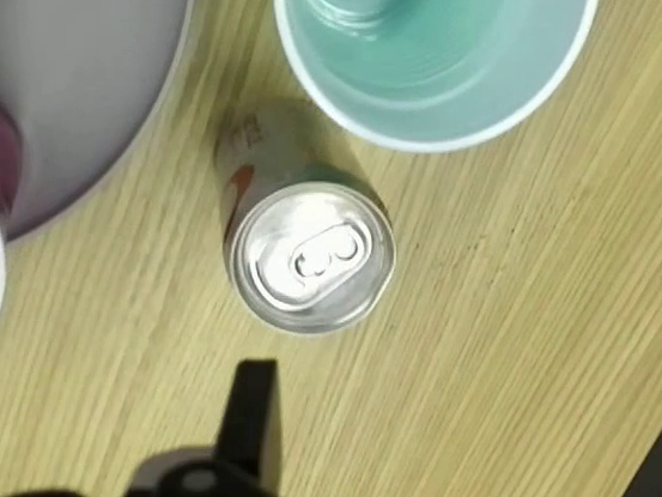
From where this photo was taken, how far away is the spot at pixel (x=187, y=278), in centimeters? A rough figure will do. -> 39 centimeters
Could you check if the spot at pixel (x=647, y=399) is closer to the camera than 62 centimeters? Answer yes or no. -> yes
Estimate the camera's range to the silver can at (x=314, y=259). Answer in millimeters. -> 286 millimeters
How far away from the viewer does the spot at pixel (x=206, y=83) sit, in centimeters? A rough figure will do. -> 36 centimeters
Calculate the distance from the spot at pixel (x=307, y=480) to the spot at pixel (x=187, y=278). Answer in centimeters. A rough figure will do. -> 13 centimeters
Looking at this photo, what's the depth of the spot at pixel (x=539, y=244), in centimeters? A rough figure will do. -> 41 centimeters
